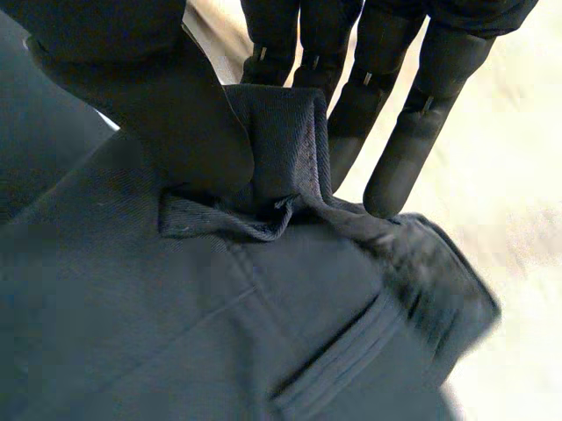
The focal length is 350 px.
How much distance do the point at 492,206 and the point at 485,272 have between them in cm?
11.5

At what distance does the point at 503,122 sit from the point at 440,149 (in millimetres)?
115

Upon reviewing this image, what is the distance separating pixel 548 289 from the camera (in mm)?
505

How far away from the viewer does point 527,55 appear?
2.148ft

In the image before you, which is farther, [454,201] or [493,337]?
[454,201]

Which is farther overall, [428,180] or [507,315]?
[428,180]

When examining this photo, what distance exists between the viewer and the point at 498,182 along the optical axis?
0.592 m

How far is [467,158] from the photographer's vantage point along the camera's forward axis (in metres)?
0.632

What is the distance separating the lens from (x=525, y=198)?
22.19 inches

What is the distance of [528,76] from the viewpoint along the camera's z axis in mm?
638

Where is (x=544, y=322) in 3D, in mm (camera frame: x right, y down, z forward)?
(384, 165, 493)

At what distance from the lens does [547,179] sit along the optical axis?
1.836 feet

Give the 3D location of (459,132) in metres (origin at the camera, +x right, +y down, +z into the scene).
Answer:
(0.348, -0.145, 0.658)

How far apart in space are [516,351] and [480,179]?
0.924 ft

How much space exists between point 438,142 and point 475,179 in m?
0.103

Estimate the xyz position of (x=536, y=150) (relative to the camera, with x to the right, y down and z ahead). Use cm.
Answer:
(44.0, -9.8, 58.4)

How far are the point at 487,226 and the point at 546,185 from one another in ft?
0.364

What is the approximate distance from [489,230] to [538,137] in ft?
0.616

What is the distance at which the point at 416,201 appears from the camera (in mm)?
646

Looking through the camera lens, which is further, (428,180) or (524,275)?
(428,180)

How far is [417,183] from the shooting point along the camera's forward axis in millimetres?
658
